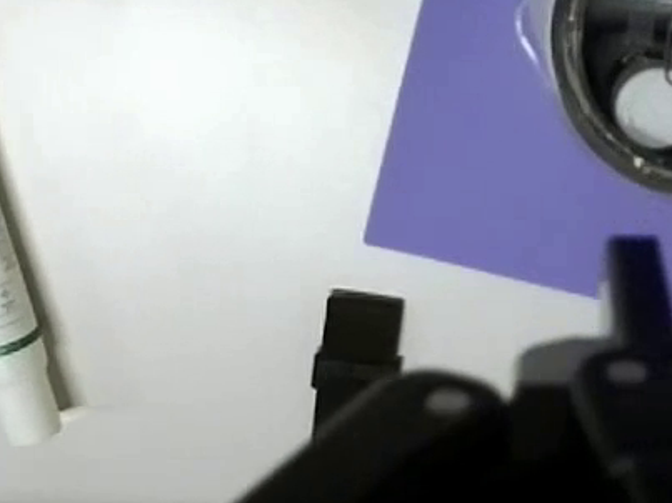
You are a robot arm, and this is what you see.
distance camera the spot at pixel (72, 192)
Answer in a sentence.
Looking through the camera, the spot at pixel (72, 192) is about 42.4 cm away.

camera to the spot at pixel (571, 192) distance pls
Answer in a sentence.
The spot at pixel (571, 192) appears at a camera distance of 40.7 cm.

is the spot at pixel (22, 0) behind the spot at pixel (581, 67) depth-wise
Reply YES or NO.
YES

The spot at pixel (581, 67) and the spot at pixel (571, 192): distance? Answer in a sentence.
distance from the spot at pixel (581, 67) to the spot at pixel (571, 192) is roughly 11.5 cm

